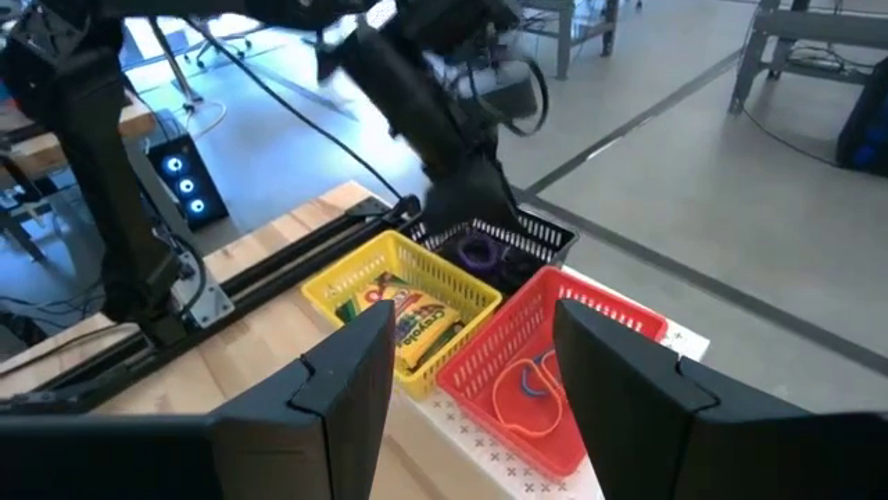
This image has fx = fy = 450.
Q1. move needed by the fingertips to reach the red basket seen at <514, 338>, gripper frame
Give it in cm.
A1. The fingertips need to go 5 centimeters to the right, 15 centimeters down and 24 centimeters forward.

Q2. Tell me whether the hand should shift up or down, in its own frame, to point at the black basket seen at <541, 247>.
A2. For pointing at the black basket seen at <541, 247>, the required vertical shift in the gripper's frame is down.

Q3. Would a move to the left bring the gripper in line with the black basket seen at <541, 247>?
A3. nope

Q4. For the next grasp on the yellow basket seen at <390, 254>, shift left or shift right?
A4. Hmm, left.

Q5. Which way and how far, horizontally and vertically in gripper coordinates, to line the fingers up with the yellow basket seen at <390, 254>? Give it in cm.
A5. The alignment correction needed for the yellow basket seen at <390, 254> in the gripper's frame is 7 centimeters to the left and 12 centimeters down.

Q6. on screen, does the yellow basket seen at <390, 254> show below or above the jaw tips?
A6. The yellow basket seen at <390, 254> appears above the jaw tips in the shot.

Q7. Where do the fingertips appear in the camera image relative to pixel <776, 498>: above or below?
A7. In the camera image, the fingertips are above pixel <776, 498>.

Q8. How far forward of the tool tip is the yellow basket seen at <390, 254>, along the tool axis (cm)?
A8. 34 centimeters more.

